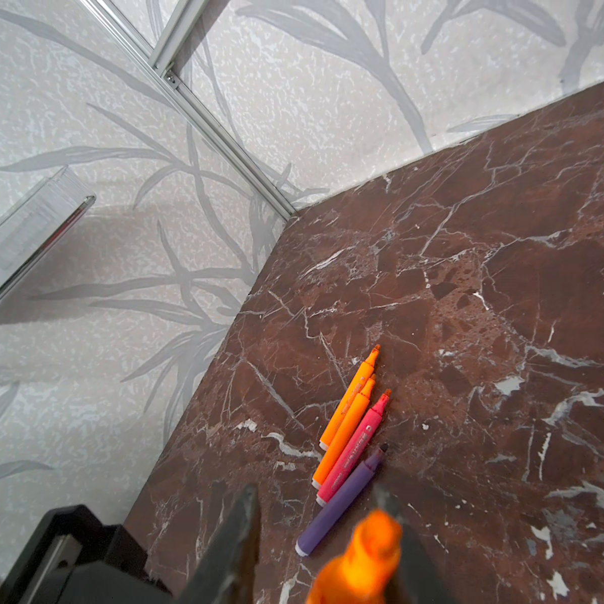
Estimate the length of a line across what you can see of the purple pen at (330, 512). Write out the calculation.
Real size ≈ 12.3 cm
Opposite edges: (297, 553), (386, 445)
Size in pixels = √((386 − 297)² + (553 − 445)²) = 140 px
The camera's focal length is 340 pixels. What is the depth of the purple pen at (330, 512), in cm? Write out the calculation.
Depth = focal length × real size ÷ size in pixels = 340 × 12.3 ÷ 140 = 29.9 cm
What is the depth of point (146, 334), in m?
0.67
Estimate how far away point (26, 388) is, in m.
0.55
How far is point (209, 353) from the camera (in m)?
0.75
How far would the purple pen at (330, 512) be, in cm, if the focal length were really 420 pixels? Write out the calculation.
Depth = focal length × real size ÷ size in pixels = 420 × 12.3 ÷ 140 = 36.9 cm
